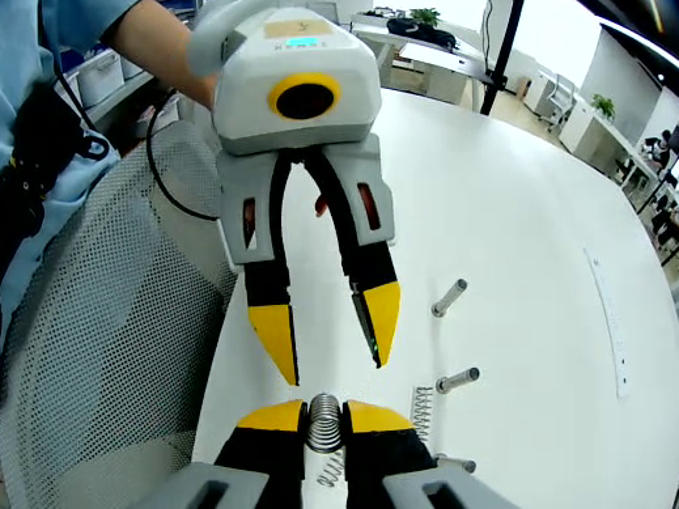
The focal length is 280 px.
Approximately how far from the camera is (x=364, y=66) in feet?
0.284

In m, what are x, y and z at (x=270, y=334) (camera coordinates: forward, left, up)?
(0.133, 0.035, -0.040)

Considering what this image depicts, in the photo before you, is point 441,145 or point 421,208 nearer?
point 421,208

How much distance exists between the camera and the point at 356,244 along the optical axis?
5.60 inches

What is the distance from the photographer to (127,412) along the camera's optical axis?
0.156m

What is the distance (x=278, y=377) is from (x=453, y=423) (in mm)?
171

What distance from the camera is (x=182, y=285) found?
0.245 metres

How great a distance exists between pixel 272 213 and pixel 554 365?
0.354 meters

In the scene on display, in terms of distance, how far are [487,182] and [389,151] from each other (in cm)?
18.3

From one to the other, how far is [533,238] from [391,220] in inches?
13.98

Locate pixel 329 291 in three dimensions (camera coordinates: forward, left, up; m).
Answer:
(0.280, 0.011, -0.037)

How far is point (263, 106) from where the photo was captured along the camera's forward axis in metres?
0.096

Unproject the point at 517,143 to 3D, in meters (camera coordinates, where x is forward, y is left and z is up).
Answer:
(0.565, -0.460, 0.294)

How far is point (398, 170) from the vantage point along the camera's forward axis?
1.350ft

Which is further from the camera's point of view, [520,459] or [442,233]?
[442,233]

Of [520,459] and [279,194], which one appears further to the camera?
[520,459]

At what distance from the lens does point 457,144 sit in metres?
0.493

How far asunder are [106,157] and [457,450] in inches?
16.49

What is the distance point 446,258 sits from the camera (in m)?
0.319

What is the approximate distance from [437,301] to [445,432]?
0.138 m

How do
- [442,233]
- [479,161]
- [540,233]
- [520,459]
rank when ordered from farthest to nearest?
[479,161]
[540,233]
[442,233]
[520,459]

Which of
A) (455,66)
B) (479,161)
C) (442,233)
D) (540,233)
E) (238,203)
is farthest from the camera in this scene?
(455,66)

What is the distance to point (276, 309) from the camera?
0.434 feet
